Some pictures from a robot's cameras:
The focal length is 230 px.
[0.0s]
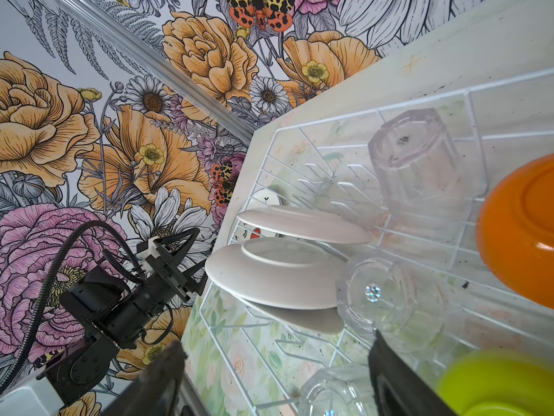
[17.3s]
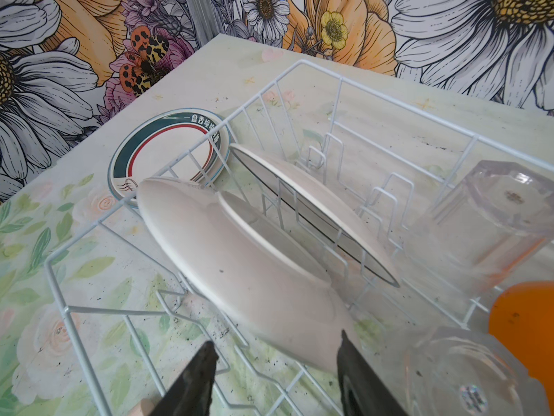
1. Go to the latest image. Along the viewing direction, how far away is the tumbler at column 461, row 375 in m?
0.122
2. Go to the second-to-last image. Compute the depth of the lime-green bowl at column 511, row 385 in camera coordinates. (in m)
0.141
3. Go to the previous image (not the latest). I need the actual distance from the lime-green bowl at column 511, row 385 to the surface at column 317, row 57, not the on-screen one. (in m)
0.577
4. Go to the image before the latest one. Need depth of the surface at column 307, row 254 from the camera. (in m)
0.273
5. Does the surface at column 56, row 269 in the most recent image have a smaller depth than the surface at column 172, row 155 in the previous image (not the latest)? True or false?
True
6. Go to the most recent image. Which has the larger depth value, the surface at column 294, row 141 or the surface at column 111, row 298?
surface at column 294, row 141
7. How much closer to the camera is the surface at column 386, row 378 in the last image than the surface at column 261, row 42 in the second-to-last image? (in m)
0.423
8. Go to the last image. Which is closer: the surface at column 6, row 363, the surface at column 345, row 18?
surface at column 6, row 363
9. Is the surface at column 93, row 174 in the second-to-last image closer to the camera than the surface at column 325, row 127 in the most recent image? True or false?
False
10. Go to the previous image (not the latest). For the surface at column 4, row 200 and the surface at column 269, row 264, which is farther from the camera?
surface at column 4, row 200
